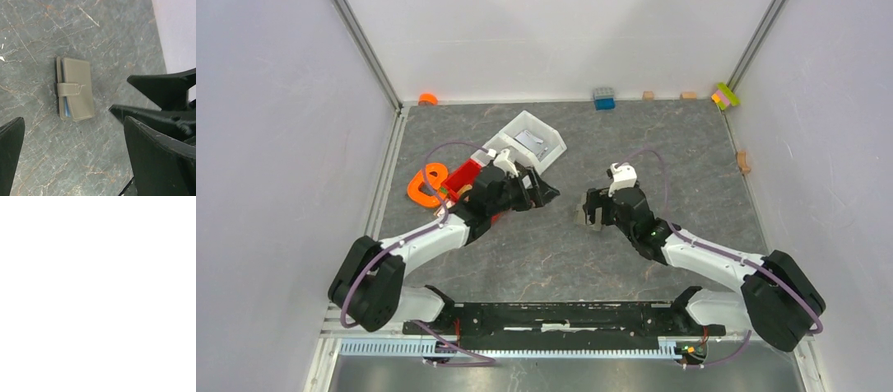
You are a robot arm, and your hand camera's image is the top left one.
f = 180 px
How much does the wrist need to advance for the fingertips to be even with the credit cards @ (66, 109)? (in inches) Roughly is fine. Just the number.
4
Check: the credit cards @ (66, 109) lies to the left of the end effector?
Yes
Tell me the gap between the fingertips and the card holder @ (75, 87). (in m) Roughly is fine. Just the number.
0.15
